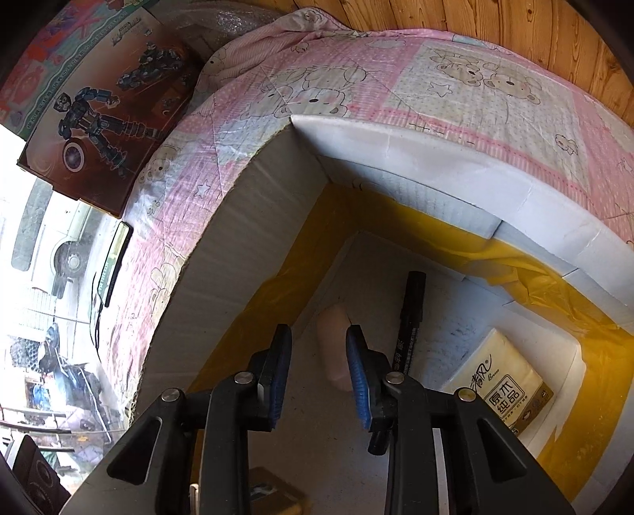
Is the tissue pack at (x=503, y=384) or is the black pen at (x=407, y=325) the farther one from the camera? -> black pen
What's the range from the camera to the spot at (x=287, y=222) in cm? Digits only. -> 12
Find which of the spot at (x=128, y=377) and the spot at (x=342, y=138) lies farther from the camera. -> spot at (x=128, y=377)
